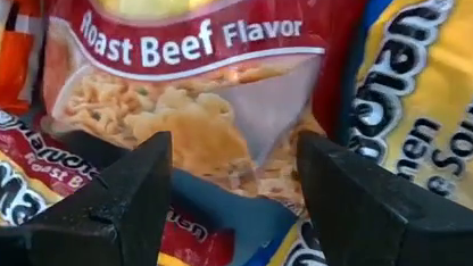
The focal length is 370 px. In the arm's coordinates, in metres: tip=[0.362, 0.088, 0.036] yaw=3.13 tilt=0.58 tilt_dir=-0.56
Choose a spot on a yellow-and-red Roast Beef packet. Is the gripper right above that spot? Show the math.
Yellow-and-red Roast Beef packet: at (200, 80)
Going straight down, the gripper lands at: (245, 150)
Error right in the image ~ -0.013 m
Error up in the image ~ 0.021 m
Image right, in the arm's axes = (cos(yaw), sin(yaw)) = (cos(3.13), sin(3.13)) = (-1.000, 0.012)
Image up, in the arm's axes = (-sin(yaw), cos(yaw)) = (-0.012, -1.000)
Move = error right * image right + error up * image up = -0.013 * (-1.000, 0.012) + 0.021 * (-0.012, -1.000) = (0.013, -0.021) m
Target = tip + move = (0.362, 0.088) + (0.013, -0.021) = (0.375, 0.067) m
Length of the move = sqrt(0.013**2 + (-0.021)**2) = 0.025 m
Lined up (within 0.02 m)? 0.025 >= 0.02, so no
